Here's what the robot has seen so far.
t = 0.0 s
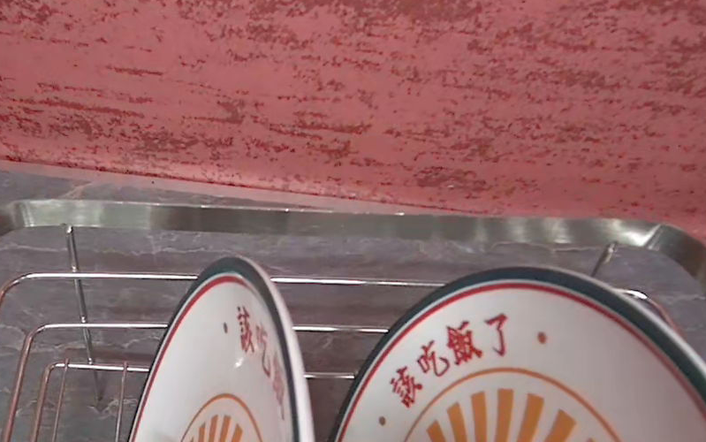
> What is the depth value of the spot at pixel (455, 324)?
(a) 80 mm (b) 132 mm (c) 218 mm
c
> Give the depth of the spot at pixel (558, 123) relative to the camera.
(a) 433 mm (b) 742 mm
a
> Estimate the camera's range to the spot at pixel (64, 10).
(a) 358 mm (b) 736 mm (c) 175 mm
a
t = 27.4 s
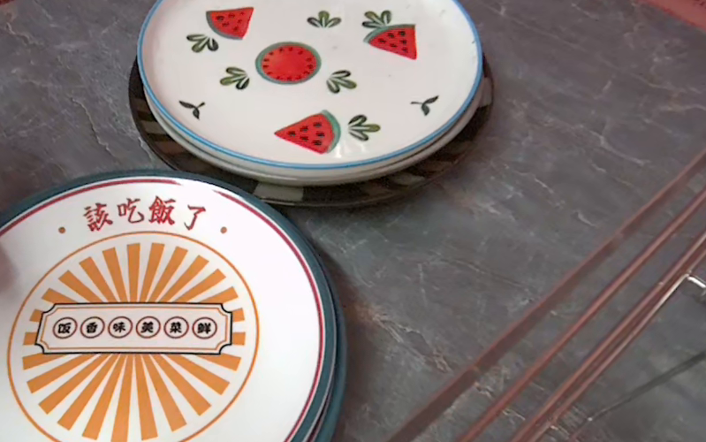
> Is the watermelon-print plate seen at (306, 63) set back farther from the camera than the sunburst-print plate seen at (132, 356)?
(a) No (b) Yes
b
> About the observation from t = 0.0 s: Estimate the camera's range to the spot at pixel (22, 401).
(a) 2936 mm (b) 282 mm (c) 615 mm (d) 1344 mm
b
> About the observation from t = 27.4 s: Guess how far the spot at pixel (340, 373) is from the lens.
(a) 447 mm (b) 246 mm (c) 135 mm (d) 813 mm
b
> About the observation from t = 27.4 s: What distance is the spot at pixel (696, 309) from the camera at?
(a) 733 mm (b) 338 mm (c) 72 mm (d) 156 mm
b
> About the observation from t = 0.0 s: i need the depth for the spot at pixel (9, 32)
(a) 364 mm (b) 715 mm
a
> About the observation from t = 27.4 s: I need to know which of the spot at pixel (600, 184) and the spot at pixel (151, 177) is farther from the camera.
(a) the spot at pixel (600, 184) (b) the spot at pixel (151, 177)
a
